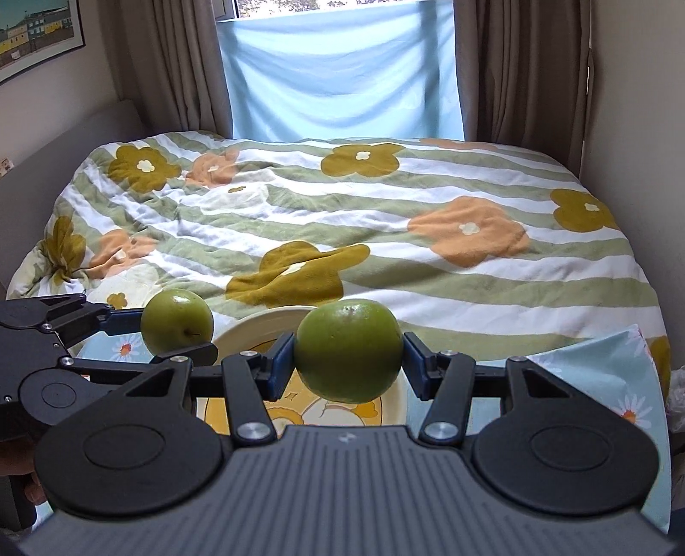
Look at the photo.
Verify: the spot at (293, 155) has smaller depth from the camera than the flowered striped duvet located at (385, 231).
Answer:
no
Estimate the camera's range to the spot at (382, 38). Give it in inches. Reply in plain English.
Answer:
The distance from the camera to the spot at (382, 38) is 43.6 in.
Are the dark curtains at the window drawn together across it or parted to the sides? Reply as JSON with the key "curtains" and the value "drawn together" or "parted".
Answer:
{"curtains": "parted"}
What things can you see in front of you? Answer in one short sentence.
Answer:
I can see two green apples, a round plate, a bed with a flowered striped cover, curtains, a window, part of a picture on the wall, and black grippers.
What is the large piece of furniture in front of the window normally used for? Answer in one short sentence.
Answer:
It is a bed, normally used for sleeping or resting.
